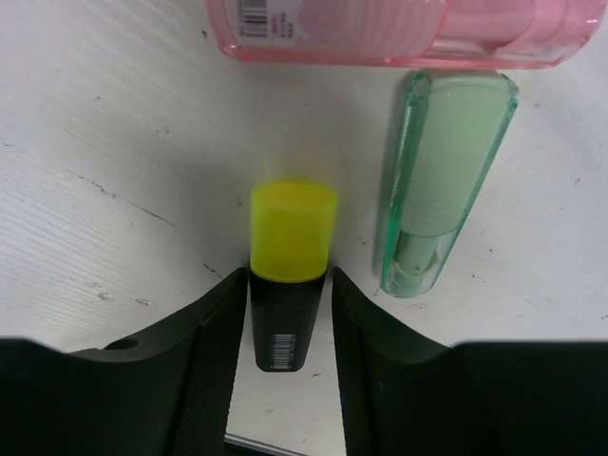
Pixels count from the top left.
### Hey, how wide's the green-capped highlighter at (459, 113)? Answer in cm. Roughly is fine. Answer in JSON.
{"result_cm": 3}

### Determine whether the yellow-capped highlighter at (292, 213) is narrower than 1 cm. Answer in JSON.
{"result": false}

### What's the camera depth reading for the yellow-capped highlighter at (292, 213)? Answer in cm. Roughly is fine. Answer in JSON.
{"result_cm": 11}

